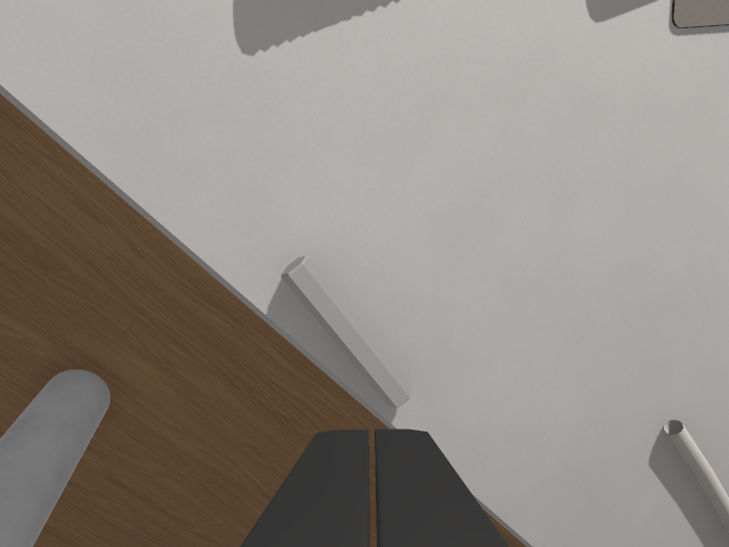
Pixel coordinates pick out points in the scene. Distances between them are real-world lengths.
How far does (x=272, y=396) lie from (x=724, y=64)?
746mm

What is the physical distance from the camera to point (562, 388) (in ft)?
0.533

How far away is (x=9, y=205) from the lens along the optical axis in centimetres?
64.9

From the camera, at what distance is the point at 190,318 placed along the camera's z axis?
0.738m

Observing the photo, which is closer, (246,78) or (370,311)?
(246,78)

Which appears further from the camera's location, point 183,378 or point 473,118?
point 183,378

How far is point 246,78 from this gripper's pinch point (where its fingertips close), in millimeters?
89

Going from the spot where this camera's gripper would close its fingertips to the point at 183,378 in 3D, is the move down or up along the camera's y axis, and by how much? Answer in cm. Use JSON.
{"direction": "down", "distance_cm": 13.4}

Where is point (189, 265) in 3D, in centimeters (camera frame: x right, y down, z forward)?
(-25.3, -1.1, 71.8)

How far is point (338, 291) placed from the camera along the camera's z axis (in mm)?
138

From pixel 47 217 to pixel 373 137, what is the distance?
68.4 centimetres

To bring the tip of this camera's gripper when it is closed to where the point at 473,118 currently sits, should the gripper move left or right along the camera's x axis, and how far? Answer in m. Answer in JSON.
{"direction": "right", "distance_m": 0.028}

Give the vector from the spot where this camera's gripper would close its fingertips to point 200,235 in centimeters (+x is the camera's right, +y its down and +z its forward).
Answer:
(-4.3, -3.6, 4.8)

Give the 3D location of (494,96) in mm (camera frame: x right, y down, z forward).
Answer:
(35, -47, 133)

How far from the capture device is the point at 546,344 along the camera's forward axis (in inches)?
6.18

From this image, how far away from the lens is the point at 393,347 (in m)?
0.146

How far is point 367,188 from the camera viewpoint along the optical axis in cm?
13.2

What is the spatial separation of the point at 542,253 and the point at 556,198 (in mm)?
17

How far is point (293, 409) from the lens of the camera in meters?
0.811

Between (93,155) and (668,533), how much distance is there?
0.234 metres

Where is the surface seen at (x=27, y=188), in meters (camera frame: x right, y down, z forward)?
(-0.441, -0.111, 0.649)

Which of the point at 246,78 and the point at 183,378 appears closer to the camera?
the point at 246,78

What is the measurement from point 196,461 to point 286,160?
791 mm

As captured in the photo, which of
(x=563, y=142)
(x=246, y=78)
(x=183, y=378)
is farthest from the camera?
(x=183, y=378)

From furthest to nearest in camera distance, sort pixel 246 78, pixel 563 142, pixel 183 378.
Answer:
pixel 183 378, pixel 563 142, pixel 246 78

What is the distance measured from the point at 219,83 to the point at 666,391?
0.173 metres

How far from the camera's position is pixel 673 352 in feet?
0.553
